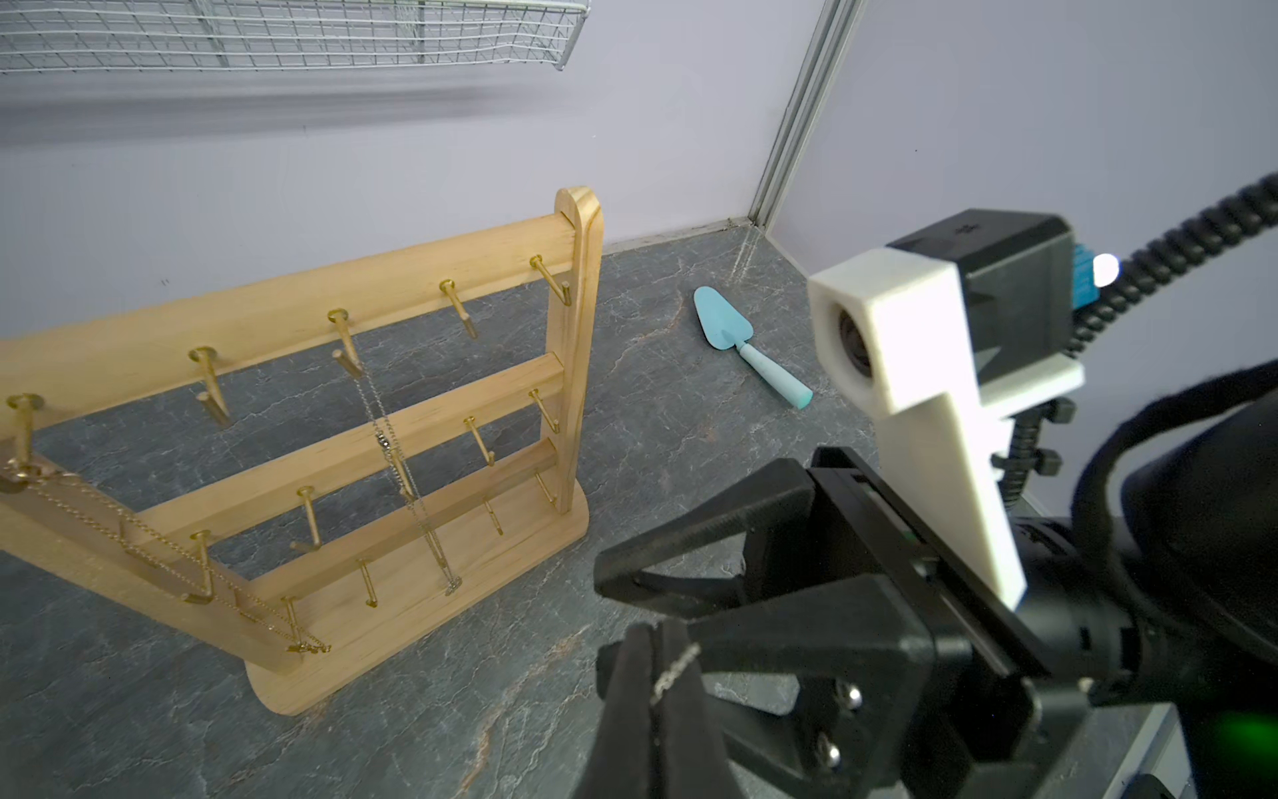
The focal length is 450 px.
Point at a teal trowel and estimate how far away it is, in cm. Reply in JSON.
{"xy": [725, 325], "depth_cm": 58.6}
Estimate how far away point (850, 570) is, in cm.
13.5
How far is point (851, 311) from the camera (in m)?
0.104
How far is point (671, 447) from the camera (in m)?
0.475
